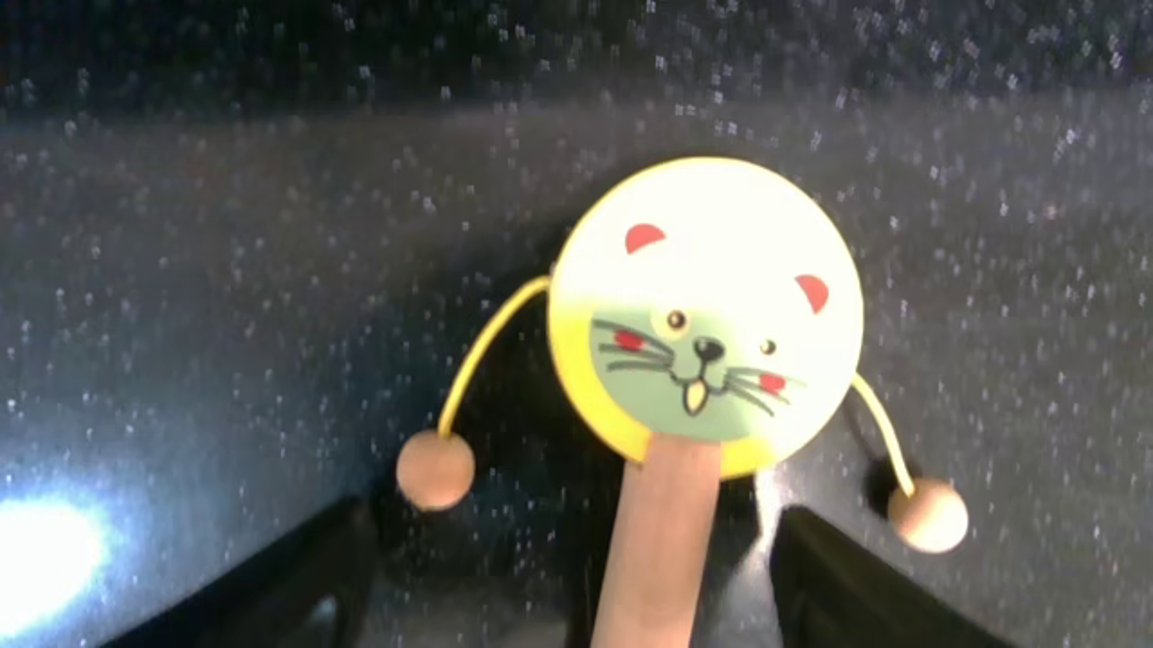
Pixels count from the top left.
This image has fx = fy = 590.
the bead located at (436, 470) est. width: 1.2 centimetres
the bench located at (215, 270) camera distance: 9.4 centimetres
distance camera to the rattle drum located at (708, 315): 8.4 centimetres
